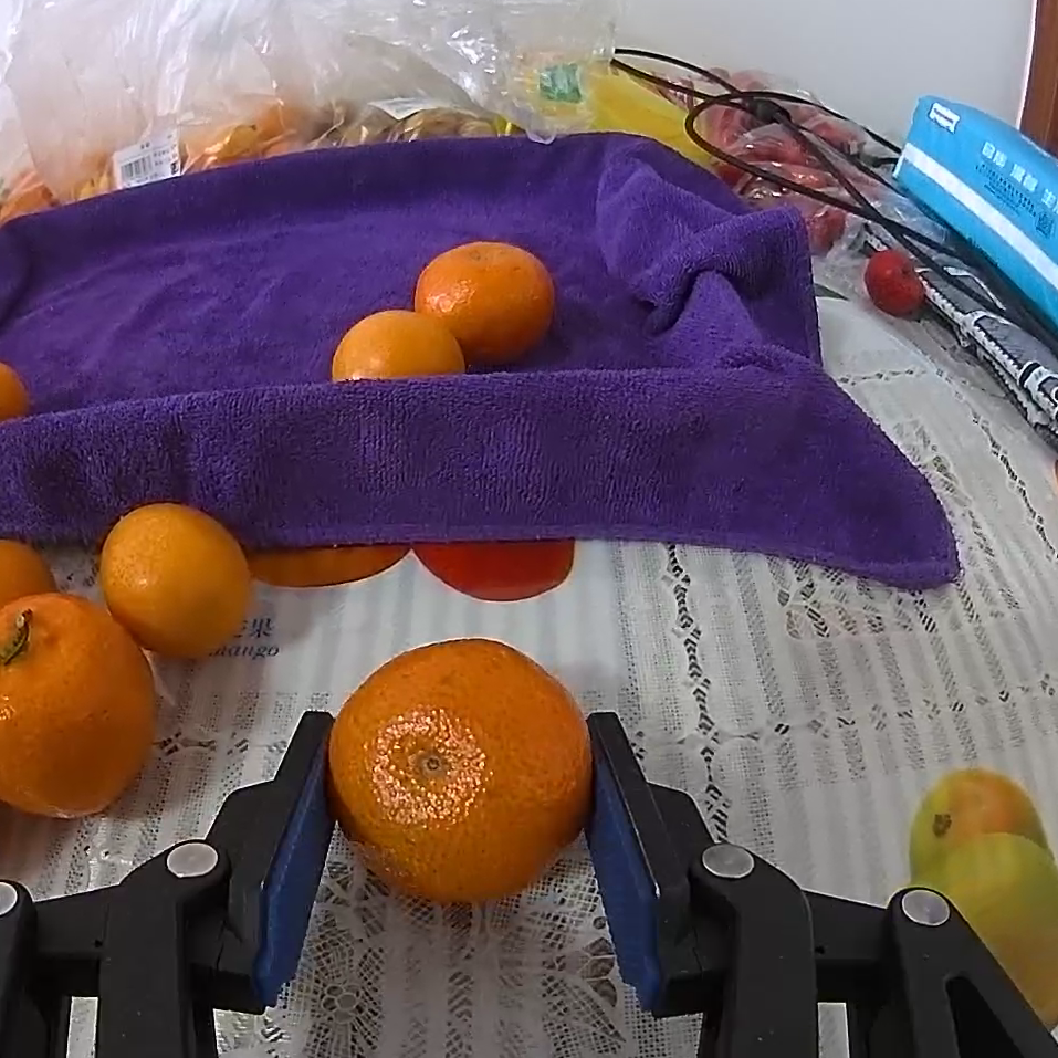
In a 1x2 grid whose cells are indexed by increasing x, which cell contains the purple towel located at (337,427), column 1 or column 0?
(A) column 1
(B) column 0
B
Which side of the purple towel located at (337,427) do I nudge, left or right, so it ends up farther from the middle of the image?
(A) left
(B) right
B
